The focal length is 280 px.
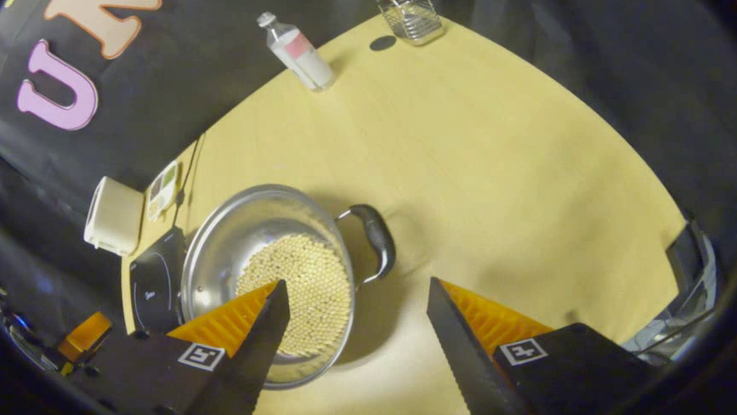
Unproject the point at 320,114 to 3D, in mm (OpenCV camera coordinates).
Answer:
(-84, -181, 440)

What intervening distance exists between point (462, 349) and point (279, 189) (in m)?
0.254

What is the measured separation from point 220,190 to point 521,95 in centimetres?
55.5

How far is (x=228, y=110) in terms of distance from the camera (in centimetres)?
58.1

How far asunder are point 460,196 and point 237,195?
27.0 centimetres

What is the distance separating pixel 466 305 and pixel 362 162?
28.1 centimetres

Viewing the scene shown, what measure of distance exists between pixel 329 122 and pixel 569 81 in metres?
0.765

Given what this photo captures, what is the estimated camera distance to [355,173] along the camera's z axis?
0.363 m

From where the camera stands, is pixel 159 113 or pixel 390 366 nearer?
pixel 390 366

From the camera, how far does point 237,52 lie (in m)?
0.449

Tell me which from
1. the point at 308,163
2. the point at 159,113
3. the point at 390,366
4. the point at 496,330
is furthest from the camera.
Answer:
the point at 159,113

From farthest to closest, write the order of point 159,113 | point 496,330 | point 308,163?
point 159,113, point 308,163, point 496,330

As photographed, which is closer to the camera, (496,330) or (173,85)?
(496,330)

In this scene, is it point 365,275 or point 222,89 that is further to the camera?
point 222,89

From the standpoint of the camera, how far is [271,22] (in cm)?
32.2

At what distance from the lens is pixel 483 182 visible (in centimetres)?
28.7

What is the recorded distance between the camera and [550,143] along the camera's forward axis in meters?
0.263

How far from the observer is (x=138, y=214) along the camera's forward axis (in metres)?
0.628

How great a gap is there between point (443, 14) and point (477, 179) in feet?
1.978

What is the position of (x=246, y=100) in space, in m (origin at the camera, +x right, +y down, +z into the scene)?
(-0.301, -0.293, 0.576)

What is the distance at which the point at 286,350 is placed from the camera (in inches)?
11.57

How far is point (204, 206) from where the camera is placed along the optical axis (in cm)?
49.5

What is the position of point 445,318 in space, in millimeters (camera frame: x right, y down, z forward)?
(38, 64, 123)
